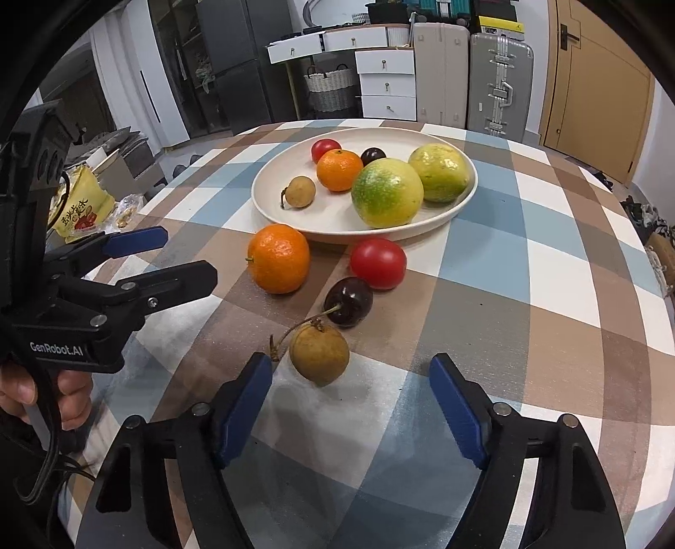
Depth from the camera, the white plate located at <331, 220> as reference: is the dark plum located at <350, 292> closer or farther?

closer

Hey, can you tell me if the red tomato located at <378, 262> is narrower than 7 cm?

Yes.

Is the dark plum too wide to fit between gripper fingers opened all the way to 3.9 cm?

No.

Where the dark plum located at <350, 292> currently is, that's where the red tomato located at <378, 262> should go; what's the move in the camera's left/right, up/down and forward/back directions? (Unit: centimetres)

1.5 left, 1.6 down, 0.8 back

